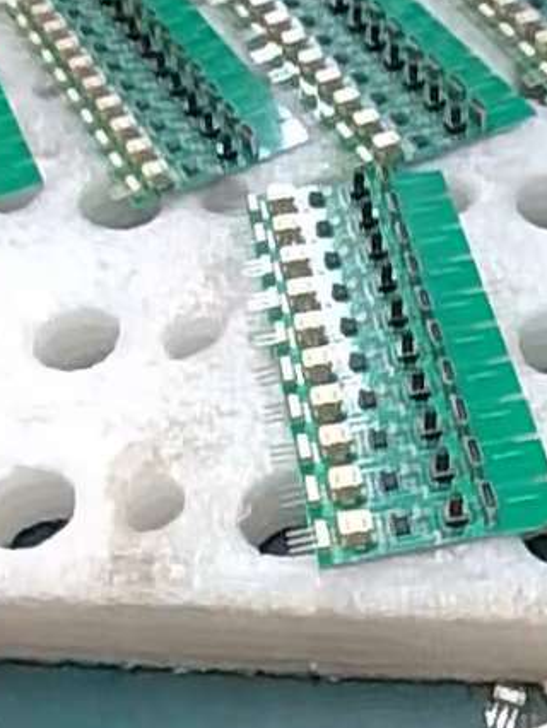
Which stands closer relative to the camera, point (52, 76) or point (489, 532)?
point (489, 532)

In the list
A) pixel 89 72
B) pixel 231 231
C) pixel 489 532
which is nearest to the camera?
pixel 489 532

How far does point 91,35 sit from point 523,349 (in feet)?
0.72

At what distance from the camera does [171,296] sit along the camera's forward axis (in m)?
0.35

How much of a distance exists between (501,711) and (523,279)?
126 mm

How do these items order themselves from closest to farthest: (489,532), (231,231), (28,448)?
1. (489,532)
2. (28,448)
3. (231,231)

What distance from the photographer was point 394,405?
0.31 meters

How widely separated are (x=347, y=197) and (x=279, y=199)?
0.02 m

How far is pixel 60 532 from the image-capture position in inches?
11.74

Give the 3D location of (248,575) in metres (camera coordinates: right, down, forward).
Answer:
(-0.006, 0.051, 0.281)

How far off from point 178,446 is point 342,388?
1.84 inches

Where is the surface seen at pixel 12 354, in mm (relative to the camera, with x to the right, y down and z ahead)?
(-76, -2, 345)

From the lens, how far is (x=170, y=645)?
29.0cm

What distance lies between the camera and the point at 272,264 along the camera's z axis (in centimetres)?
34.8

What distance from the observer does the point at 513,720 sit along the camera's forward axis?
28.0 cm

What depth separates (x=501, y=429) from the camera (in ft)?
0.99

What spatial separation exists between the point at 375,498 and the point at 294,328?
0.06 metres

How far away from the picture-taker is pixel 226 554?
0.29 meters

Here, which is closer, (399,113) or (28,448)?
(28,448)

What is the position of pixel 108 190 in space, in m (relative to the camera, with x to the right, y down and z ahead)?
(-0.053, -0.055, 0.384)

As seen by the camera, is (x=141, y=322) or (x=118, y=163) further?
(x=118, y=163)

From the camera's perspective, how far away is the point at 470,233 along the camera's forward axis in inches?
14.15

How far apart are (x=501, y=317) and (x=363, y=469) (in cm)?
7.0
